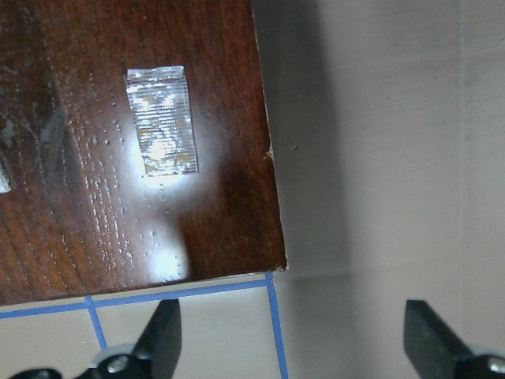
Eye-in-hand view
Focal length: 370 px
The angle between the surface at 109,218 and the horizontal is 2°.
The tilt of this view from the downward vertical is 18°.
